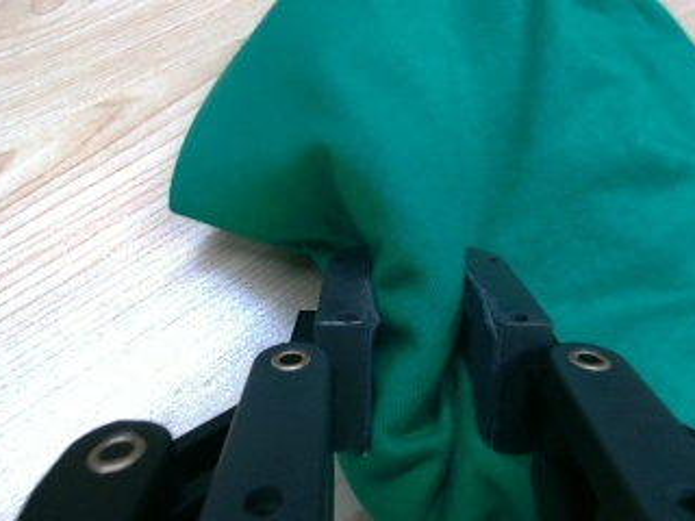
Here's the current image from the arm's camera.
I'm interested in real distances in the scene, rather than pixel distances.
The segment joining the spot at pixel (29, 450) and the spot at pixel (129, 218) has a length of 6.1 centimeters.
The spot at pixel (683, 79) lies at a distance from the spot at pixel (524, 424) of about 15.8 centimeters.
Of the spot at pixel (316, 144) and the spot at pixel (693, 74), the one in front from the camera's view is the spot at pixel (316, 144).
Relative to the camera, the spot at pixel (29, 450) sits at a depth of 10.6 centimeters.
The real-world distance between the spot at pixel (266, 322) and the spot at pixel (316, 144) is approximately 4.9 centimeters.
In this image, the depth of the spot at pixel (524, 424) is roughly 7.8 centimeters.
